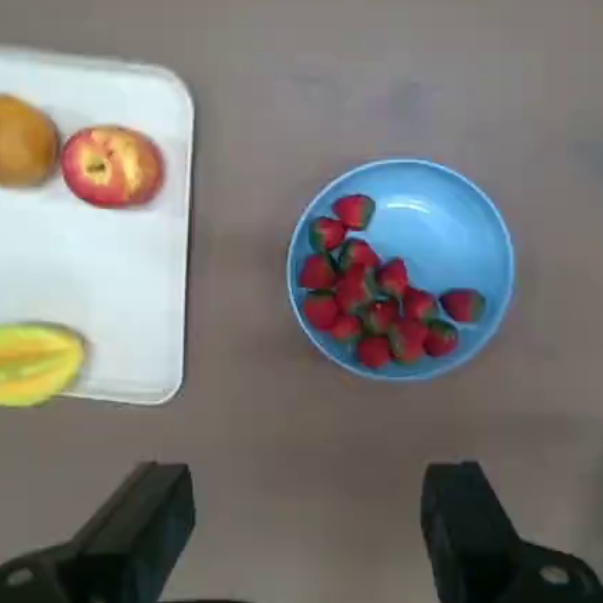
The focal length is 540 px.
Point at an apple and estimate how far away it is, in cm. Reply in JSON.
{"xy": [112, 168], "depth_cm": 43.1}
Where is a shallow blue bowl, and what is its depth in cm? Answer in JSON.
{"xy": [434, 220], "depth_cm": 48.2}
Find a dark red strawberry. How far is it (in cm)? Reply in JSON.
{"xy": [356, 208], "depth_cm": 45.5}
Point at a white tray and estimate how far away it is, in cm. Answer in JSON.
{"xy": [28, 255], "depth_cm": 49.7}
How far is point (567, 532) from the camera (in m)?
0.572
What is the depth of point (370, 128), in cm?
46.8
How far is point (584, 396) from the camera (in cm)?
53.1
